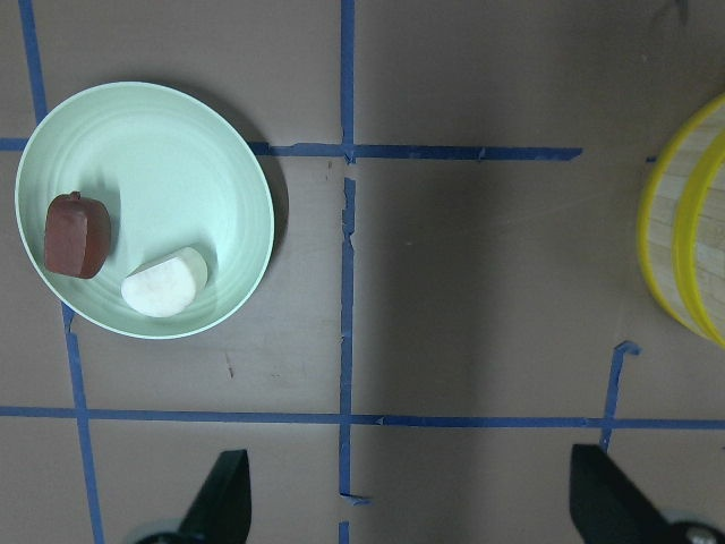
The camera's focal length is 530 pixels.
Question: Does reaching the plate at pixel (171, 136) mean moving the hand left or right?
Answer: left

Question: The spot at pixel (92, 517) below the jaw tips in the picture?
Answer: yes

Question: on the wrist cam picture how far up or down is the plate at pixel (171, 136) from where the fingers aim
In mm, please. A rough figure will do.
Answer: 135 mm up

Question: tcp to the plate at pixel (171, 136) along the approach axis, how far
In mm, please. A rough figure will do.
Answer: 264 mm

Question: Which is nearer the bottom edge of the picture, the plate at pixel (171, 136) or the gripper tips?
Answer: the gripper tips

